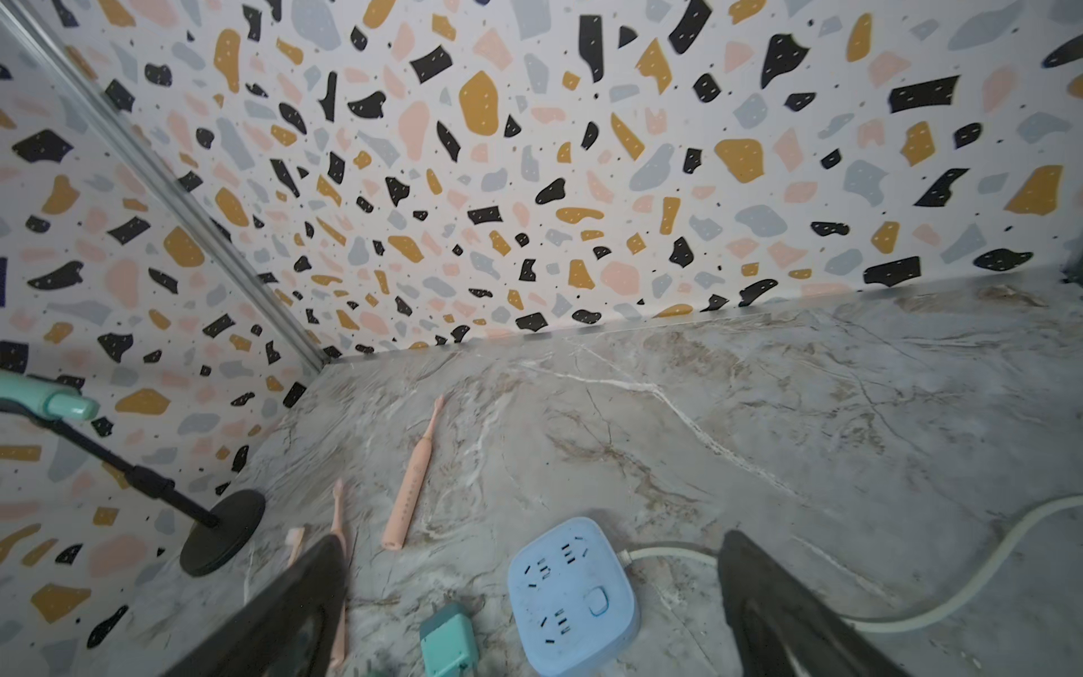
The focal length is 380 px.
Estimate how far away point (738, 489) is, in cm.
35.7
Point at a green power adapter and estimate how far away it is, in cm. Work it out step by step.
Position in the image: (449, 647)
Edges: (420, 645), (473, 635)
Span in the image = sqrt((473 - 420)**2 + (645 - 635)**2) = 54 px
True span ~ 4.7 cm
Depth = focal length * true span / span in the image = 380 * 4.7 / 54 = 33.1 cm
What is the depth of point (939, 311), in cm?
41.9
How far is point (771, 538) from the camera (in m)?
0.32
